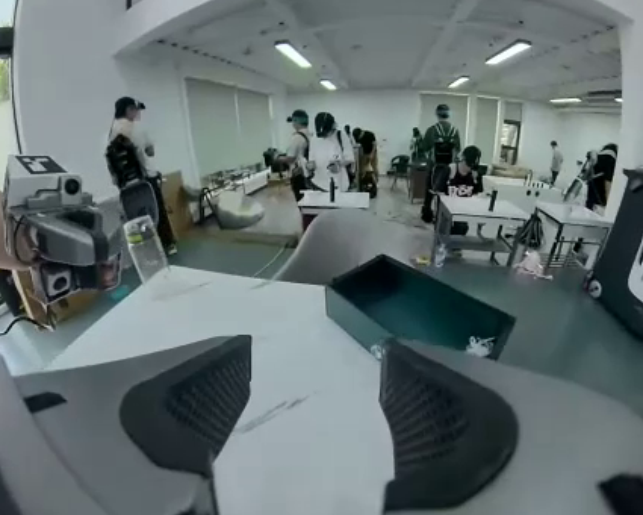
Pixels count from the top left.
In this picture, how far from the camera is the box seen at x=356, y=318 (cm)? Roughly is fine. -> Close to 32 centimetres.
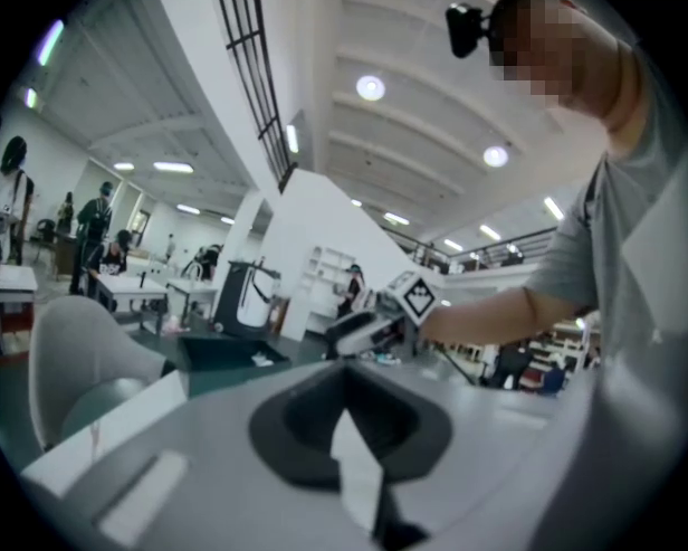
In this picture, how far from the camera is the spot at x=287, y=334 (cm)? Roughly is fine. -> Close to 281 centimetres.
